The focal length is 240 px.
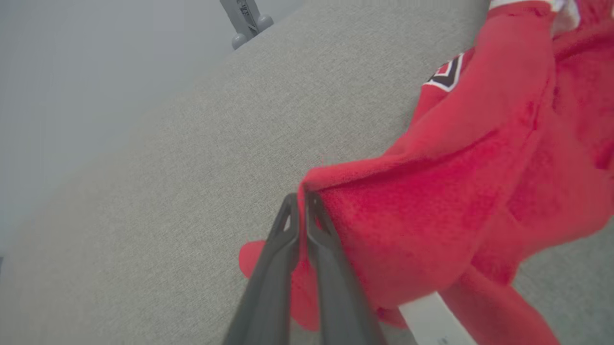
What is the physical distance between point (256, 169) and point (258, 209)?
1.46 inches

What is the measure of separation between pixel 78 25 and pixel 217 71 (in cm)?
33.1

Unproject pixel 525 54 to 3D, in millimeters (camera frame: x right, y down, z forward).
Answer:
(113, -68, 116)

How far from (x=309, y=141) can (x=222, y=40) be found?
1.595 ft

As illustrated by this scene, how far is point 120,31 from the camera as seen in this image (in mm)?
426

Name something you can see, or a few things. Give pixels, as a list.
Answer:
- black-and-white emblem (446, 74)

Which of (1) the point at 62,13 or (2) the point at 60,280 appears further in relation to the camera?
(1) the point at 62,13

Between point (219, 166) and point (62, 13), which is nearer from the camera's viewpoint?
point (219, 166)

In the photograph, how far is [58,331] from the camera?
0.20 meters

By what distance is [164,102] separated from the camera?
1.000 ft

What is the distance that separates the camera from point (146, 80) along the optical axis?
1.681ft

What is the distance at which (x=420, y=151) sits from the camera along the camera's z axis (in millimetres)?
92

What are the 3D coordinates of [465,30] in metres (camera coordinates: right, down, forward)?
(0.144, -0.141, 0.207)

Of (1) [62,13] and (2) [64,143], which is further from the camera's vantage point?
(2) [64,143]

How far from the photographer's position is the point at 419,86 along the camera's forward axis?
19.5 centimetres

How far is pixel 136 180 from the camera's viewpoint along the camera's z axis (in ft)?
0.82

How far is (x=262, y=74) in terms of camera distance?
26.1cm

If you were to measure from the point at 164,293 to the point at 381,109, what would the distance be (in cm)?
23.3
